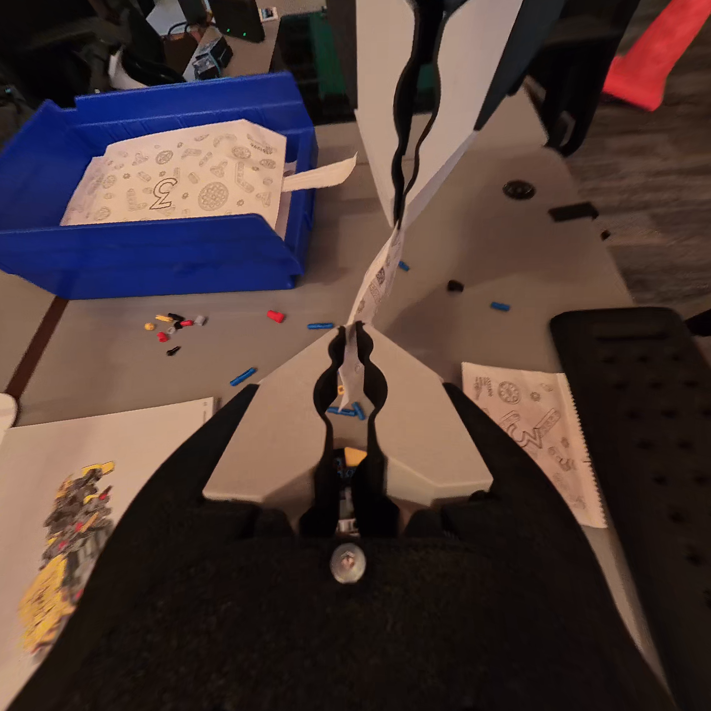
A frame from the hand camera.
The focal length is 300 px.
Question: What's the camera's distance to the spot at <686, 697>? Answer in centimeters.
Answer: Somewhere near 15.8 cm.

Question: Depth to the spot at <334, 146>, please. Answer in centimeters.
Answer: Looks like 41.7 cm.

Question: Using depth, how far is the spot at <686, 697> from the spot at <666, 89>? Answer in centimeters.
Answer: Roughly 254.3 cm.

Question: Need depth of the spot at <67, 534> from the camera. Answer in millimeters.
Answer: It's 227 mm away.

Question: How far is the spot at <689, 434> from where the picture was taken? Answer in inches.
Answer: The depth is 8.0 in.

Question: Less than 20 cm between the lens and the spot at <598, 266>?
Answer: No.

